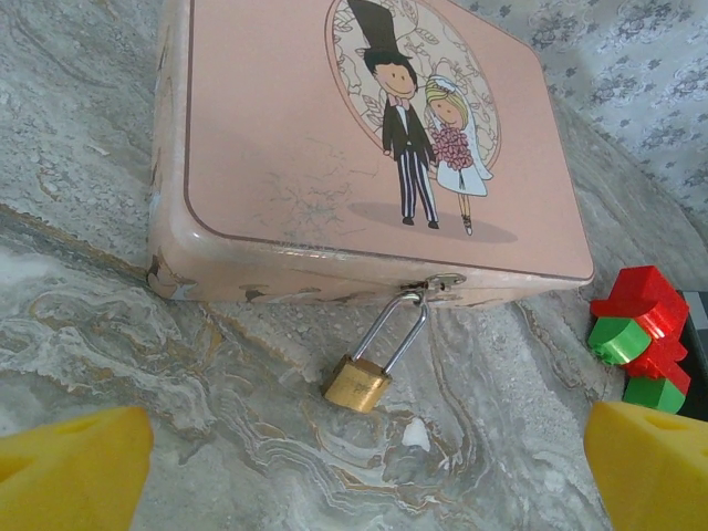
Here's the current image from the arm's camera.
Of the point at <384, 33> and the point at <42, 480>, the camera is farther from the point at <384, 33>.
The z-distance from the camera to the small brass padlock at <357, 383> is 22.7 cm.
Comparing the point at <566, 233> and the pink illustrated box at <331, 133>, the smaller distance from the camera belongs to the pink illustrated box at <331, 133>.
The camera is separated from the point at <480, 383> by 30.4 cm.
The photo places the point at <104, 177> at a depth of 20.7 cm.
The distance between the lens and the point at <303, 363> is 23.6 cm.
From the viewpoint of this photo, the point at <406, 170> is 20.0 cm away.
